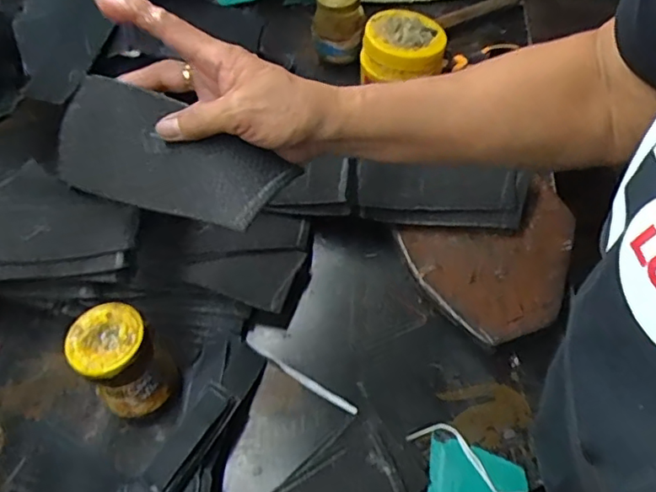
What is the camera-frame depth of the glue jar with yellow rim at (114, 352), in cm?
46.7
